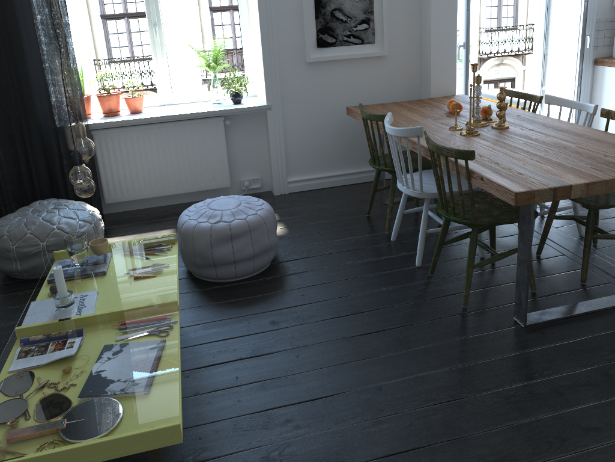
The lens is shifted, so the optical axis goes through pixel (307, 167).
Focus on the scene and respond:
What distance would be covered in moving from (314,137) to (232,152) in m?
0.69

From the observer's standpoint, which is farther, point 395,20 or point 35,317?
point 35,317

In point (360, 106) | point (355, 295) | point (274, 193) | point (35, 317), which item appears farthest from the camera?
point (35, 317)

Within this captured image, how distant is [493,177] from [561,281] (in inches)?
36.6

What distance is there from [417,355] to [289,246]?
4.37ft

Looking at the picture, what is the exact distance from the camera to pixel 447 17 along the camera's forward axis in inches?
166

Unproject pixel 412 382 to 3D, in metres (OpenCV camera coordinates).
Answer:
(0.43, 0.87, 2.15)

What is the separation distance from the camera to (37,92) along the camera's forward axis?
12.1ft

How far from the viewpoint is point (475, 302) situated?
8.80 feet

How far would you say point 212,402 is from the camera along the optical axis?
211 cm

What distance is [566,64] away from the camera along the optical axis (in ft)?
46.5

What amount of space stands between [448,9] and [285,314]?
2787 mm

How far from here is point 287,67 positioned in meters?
4.21

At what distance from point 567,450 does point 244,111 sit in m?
3.11

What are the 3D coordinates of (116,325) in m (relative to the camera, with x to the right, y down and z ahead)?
(-3.66, 3.01, 10.11)

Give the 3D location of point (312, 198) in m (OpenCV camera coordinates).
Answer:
(0.04, 0.25, 4.31)

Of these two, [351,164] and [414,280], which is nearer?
[414,280]

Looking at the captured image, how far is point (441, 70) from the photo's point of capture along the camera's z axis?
432 centimetres

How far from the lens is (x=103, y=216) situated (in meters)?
4.06

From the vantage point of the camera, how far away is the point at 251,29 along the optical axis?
4497mm

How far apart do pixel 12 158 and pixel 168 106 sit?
1.24 meters

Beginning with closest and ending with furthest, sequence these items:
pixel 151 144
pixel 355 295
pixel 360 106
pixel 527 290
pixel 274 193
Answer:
pixel 527 290 → pixel 355 295 → pixel 360 106 → pixel 151 144 → pixel 274 193
